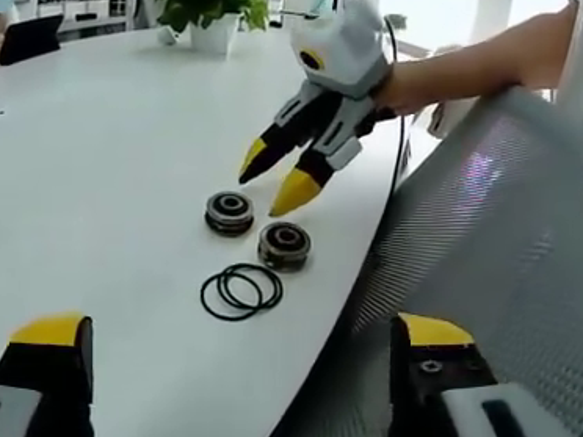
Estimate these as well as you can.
[INFO] the point at (x=441, y=0) depth value: 4.218 meters.
[INFO] range to the point at (x=442, y=144): 0.357 meters.
[INFO] closest between the point at (x=293, y=2) and the point at (x=184, y=119): The point at (x=184, y=119).
[INFO] Distance (the point at (x=470, y=278), the point at (x=184, y=119)): 0.427 meters.
[INFO] farthest of the point at (x=102, y=16) and the point at (x=481, y=199): The point at (x=102, y=16).
[INFO] est. distance the point at (x=293, y=2) to the point at (x=442, y=144): 5.887 meters.
[INFO] est. distance the point at (x=102, y=16) to the point at (x=441, y=0): 5.071 meters.
[INFO] the point at (x=470, y=278) camera distance: 0.204 meters.
